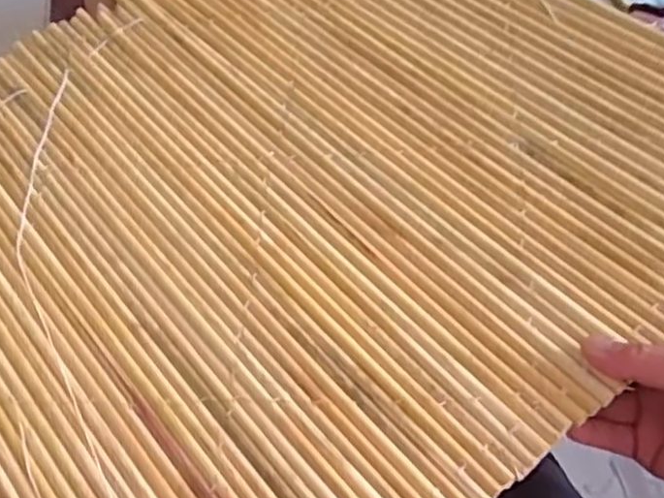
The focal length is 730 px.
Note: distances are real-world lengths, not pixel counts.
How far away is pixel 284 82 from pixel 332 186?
0.315 ft

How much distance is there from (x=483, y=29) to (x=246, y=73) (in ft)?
0.526

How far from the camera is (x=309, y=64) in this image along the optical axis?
51.0cm

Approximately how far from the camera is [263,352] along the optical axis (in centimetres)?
40.4

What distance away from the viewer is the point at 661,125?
0.445 meters

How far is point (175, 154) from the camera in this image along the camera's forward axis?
0.485 meters

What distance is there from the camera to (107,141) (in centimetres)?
49.9

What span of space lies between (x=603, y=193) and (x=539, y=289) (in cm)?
7.1

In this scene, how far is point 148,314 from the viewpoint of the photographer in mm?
424

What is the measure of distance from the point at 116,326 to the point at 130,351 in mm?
20

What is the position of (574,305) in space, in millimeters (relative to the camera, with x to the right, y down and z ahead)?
(124, 31, 396)

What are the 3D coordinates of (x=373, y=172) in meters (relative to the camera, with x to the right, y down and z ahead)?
(0.023, -0.046, 0.458)

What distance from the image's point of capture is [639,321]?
386mm

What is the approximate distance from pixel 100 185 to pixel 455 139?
23.1 centimetres

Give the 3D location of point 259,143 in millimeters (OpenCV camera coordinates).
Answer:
(-50, -68, 481)

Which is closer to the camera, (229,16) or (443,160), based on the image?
(443,160)

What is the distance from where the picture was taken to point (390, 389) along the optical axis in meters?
0.383

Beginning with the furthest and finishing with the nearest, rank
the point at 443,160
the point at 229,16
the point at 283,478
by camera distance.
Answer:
the point at 229,16 > the point at 443,160 > the point at 283,478

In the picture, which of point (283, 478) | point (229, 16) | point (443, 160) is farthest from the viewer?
point (229, 16)

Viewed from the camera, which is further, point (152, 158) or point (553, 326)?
point (152, 158)

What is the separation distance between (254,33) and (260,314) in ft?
0.746

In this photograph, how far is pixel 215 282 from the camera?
43.1 centimetres
